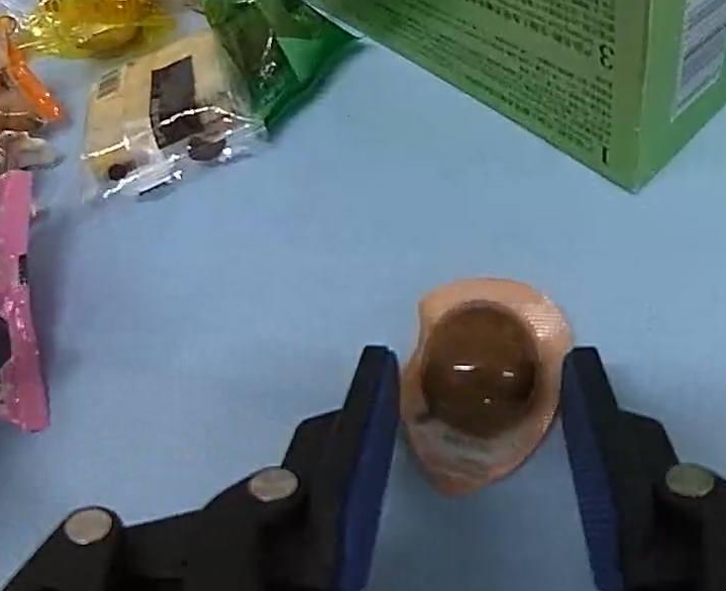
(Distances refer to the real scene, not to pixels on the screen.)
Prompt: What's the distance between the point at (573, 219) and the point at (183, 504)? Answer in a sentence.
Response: The actual distance between the point at (573, 219) and the point at (183, 504) is close to 11.8 centimetres.

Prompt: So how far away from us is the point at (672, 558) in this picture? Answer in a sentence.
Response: The point at (672, 558) is at a depth of 6.7 centimetres.

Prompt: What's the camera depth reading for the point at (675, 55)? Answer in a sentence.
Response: Looking through the camera, the point at (675, 55) is about 11.7 centimetres away.

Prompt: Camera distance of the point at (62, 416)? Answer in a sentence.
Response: The point at (62, 416) lies at roughly 15.7 centimetres from the camera.

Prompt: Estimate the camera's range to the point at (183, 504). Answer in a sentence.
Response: Relative to the camera, the point at (183, 504) sits at a depth of 13.6 centimetres.

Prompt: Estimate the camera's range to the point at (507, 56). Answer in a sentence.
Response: The distance from the camera to the point at (507, 56) is 15.0 centimetres.

